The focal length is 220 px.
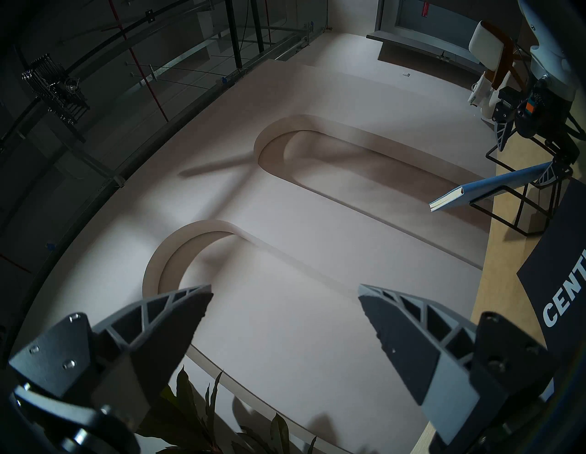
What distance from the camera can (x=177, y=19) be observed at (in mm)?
2510

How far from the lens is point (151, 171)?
1.837 m

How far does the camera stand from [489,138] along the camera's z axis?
5.564 ft

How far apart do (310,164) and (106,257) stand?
1786mm

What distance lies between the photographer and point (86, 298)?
51.93 inches

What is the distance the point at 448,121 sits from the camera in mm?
1827

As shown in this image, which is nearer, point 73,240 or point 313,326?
point 313,326

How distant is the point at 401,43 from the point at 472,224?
8.876 ft

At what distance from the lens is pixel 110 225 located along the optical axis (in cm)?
159.6

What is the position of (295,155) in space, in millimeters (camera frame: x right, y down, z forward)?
(75, -651, 2040)

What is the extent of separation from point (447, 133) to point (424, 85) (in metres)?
1.254

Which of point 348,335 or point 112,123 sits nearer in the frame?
point 348,335

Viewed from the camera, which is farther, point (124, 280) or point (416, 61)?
point (416, 61)

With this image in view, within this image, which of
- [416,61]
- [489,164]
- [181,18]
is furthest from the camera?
[416,61]

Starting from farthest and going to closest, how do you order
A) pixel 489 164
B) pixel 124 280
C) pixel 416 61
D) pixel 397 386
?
pixel 416 61
pixel 489 164
pixel 124 280
pixel 397 386

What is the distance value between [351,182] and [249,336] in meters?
1.389

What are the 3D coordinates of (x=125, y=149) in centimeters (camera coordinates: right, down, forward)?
(-254.6, -118.2, 317.7)

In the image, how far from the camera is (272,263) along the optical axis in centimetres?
155.9

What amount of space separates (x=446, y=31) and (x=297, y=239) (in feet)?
18.994

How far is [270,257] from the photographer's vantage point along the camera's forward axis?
158.3cm

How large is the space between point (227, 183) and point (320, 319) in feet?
3.874

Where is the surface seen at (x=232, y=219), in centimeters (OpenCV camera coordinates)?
(-38.6, -3.9, 153.4)

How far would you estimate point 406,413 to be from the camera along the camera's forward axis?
3.454 feet
